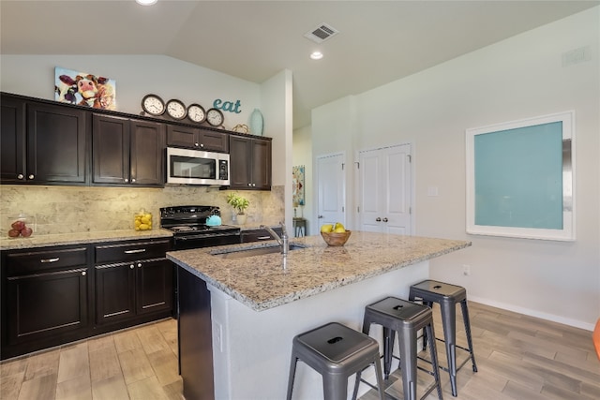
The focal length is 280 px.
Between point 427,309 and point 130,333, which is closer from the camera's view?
point 427,309

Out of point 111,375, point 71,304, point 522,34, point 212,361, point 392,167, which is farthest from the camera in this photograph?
point 392,167

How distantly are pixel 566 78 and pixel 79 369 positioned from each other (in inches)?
202

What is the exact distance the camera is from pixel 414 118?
4098mm

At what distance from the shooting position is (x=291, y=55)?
3592mm

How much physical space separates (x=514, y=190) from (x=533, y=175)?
0.24 m

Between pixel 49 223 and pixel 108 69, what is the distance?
1835 millimetres

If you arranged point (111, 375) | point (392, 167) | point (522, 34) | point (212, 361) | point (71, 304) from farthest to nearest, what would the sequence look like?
point (392, 167) → point (522, 34) → point (71, 304) → point (111, 375) → point (212, 361)

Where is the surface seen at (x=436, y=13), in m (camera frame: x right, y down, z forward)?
(1.34, -1.83, 2.75)

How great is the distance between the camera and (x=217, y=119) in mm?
4094

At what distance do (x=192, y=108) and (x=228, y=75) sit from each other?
83 centimetres

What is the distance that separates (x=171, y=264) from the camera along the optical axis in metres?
3.03

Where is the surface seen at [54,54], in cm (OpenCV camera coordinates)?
(-258, -153, 295)

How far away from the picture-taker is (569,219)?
281cm

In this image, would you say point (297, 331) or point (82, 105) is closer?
point (297, 331)

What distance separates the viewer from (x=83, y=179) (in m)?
2.85

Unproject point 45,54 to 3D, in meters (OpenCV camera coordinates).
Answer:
(-2.63, -1.50, 2.90)

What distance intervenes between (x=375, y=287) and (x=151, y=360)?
189 centimetres

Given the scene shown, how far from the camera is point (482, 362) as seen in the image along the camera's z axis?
218 centimetres

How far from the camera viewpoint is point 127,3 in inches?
95.3

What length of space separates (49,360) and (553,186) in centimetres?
494

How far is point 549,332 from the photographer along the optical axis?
8.79 ft
